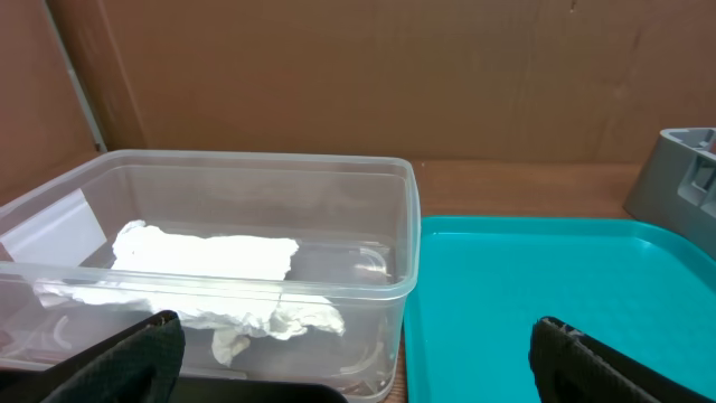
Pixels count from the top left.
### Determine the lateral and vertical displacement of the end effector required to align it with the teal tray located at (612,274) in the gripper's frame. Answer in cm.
right by 24.8 cm and down by 14.7 cm

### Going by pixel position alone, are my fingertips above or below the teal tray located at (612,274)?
below

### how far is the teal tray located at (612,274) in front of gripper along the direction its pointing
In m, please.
0.215 m

